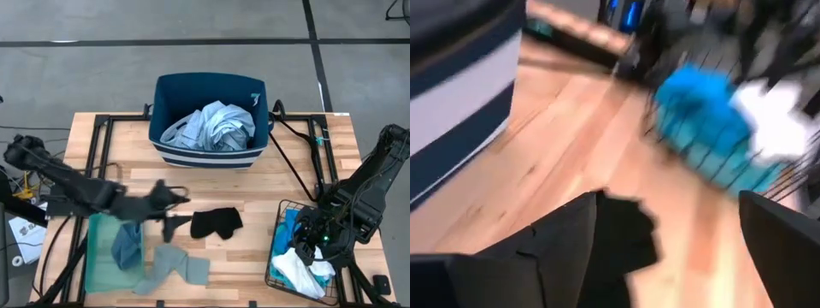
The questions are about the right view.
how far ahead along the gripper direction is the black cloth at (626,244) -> around 7.8 inches
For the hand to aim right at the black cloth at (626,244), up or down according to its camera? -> down
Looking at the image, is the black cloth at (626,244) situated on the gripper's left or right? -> left
